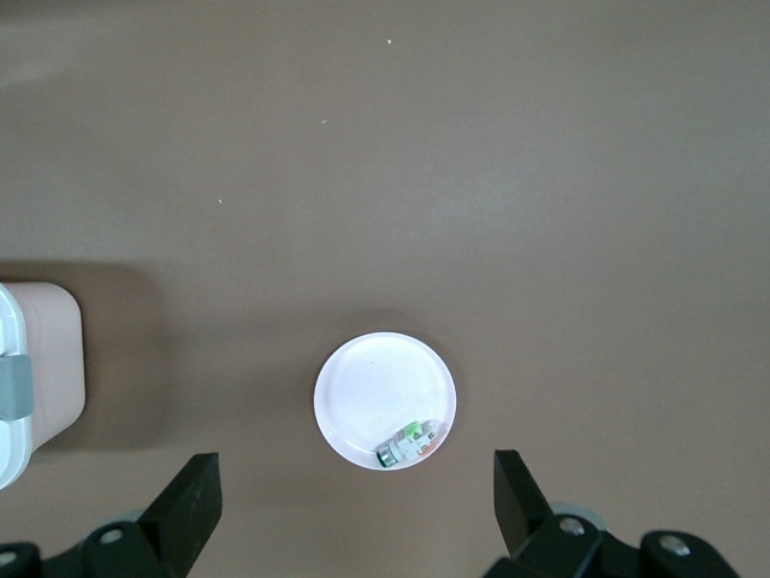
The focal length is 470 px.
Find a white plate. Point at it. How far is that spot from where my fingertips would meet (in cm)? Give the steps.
Where the fingertips would meet: at (356, 460), depth ≈ 16.4 cm
White plate: at (383, 382), depth ≈ 61.5 cm
Ahead = object depth - fingertip depth = 61.5 - 16.4 = 45.1 cm
Right of the fingertips ≈ 0.5 cm
Down from the fingertips ≈ 6.1 cm
Total distance = √(ahead² + right² + down²) = √(45.1² + 0.5² + 6.1²) = 45.5 cm
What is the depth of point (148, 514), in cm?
11.6
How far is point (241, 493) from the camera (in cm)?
63.3
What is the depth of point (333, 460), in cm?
62.9
